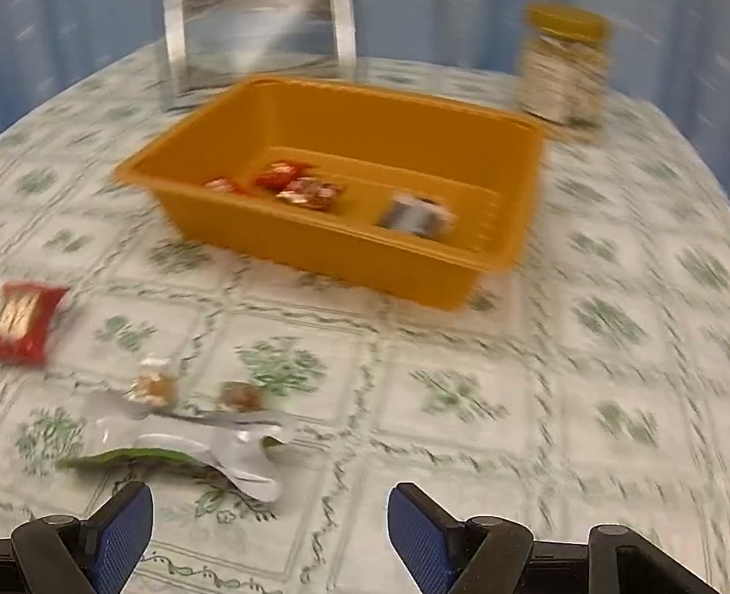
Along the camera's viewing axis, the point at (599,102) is 56.2cm out.
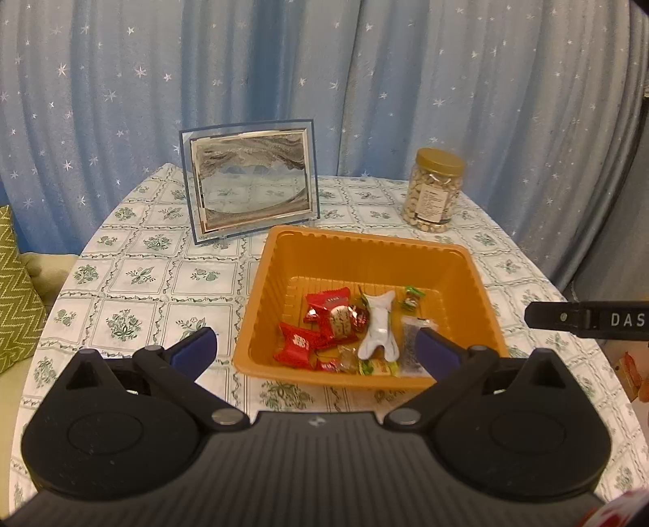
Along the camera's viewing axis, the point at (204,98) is 58.8cm out.
